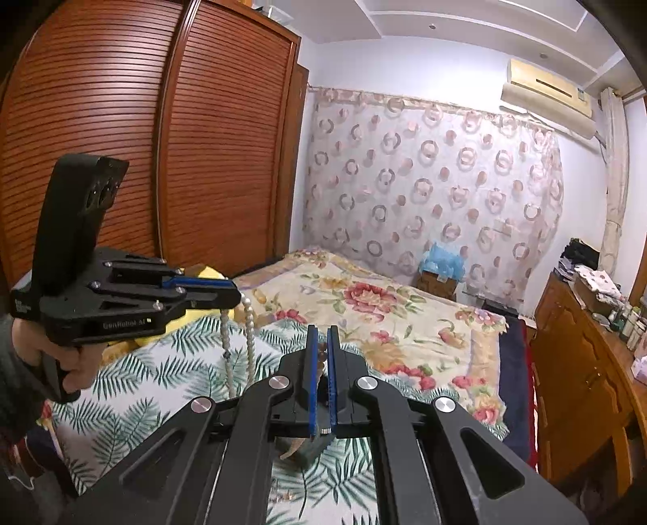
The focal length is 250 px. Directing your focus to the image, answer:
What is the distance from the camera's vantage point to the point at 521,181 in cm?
137.9

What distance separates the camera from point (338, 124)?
1974 mm

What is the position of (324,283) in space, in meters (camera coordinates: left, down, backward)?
(-0.014, 0.058, -1.336)

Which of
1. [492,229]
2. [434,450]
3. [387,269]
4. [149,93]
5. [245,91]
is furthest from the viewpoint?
[387,269]

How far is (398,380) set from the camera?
739mm

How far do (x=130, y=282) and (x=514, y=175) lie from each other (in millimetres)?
2195

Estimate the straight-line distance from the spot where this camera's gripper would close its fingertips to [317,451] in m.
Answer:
0.232

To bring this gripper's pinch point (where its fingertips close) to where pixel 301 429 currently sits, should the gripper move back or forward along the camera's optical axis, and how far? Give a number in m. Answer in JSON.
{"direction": "back", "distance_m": 0.062}

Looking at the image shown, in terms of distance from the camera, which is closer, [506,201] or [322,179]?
[506,201]

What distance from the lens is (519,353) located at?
0.865m

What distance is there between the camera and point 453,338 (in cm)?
100.5

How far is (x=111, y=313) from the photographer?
0.316ft

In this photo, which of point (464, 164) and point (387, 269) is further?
point (387, 269)

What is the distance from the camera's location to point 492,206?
1.585 meters

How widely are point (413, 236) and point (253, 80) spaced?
65.87 inches

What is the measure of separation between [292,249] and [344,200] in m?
0.775

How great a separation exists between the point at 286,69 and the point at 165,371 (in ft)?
4.865

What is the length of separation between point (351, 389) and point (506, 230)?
2.106 metres

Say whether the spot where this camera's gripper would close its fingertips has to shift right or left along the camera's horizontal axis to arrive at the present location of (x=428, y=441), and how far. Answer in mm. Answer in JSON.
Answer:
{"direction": "right", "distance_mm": 32}

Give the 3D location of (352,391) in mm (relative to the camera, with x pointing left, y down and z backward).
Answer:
(-10, 40, -76)

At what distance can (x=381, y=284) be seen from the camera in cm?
139.6

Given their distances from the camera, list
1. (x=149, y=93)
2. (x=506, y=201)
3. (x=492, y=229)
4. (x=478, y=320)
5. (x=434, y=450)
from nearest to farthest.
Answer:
(x=434, y=450), (x=149, y=93), (x=478, y=320), (x=506, y=201), (x=492, y=229)

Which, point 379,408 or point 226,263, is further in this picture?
point 226,263

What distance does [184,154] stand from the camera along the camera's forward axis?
2.611 ft

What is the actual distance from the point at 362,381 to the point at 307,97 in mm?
2576

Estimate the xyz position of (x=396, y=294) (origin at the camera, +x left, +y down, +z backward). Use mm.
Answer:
(-400, 118, -1311)

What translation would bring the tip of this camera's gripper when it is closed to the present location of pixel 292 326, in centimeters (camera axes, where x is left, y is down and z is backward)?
(11.6, 17.5, -82.9)
